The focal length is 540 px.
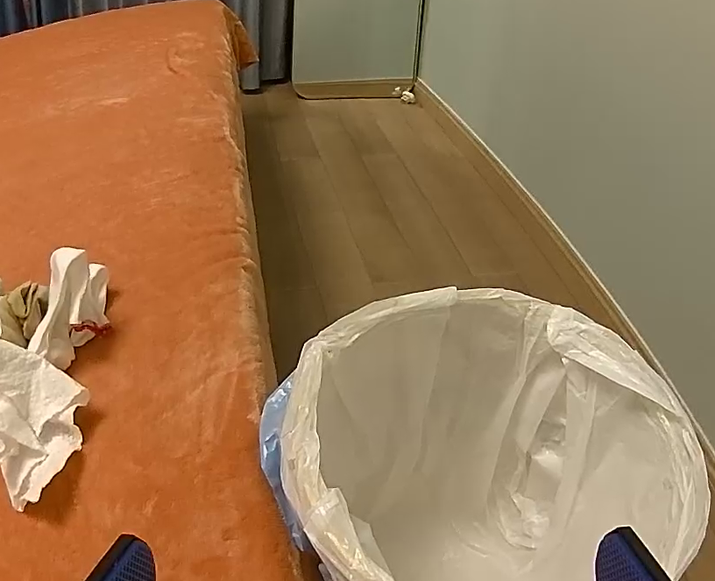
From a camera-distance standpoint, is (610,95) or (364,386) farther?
(610,95)

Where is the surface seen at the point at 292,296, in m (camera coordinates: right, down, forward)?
(-0.136, 0.011, 1.138)

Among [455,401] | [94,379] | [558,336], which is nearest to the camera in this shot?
[94,379]

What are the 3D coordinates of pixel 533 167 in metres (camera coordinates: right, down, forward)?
(0.469, -0.346, 1.405)

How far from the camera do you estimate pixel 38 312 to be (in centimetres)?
34.0

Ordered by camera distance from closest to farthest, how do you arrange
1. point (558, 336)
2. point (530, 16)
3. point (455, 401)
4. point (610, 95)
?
1. point (558, 336)
2. point (455, 401)
3. point (610, 95)
4. point (530, 16)

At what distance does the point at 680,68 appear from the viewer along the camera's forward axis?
847 millimetres

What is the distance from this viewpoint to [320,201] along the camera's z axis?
4.705 feet

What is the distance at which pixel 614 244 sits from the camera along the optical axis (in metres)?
1.115

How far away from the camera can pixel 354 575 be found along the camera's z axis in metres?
0.219

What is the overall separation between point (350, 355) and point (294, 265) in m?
0.893

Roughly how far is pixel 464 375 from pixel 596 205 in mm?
924

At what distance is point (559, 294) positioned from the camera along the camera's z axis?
123.3 centimetres

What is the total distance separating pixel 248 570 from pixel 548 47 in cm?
138.3

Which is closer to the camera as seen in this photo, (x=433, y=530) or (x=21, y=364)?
(x=21, y=364)

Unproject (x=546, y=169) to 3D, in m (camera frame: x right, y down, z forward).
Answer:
(0.487, -0.332, 1.351)

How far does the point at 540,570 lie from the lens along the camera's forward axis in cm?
39.9

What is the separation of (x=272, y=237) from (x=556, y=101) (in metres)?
0.787

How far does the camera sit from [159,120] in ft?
2.166

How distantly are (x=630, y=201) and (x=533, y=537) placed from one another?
2.818 feet

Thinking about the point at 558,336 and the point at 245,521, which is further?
the point at 558,336

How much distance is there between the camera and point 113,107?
2.299ft

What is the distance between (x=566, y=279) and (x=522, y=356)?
964mm
